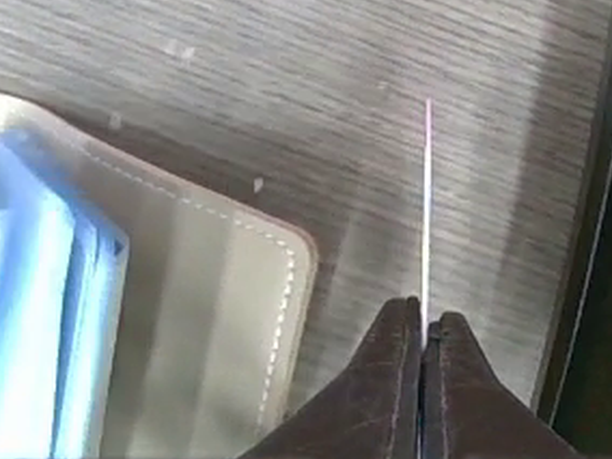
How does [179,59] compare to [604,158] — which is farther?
[179,59]

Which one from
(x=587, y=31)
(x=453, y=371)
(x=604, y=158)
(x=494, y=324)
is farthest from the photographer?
(x=494, y=324)

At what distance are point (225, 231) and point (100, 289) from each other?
0.04m

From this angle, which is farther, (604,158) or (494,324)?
(494,324)

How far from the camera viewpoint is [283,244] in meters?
0.20

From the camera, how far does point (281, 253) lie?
19.6 centimetres

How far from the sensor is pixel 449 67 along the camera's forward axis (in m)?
0.18

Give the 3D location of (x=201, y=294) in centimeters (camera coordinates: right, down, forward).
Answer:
(-2.3, 1.5, 19.9)

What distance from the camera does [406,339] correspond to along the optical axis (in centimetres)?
12.4

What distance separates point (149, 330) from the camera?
0.20 meters

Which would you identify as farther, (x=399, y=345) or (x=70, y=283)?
(x=70, y=283)

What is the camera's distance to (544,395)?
0.549 ft

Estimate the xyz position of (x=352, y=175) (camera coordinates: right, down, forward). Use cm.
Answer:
(1.1, -1.2, 19.1)

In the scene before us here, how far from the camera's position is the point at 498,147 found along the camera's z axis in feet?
0.60

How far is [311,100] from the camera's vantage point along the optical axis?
18.8 centimetres

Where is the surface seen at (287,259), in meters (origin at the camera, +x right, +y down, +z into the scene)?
(-0.004, 0.007, 0.196)

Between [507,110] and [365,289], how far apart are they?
53mm

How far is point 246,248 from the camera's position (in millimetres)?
196

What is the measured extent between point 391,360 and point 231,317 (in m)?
0.09

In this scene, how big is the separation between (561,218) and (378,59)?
0.05 metres

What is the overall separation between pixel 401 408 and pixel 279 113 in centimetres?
10.6

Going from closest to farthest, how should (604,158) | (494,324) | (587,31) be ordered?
(604,158), (587,31), (494,324)

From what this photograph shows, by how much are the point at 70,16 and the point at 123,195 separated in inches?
1.59
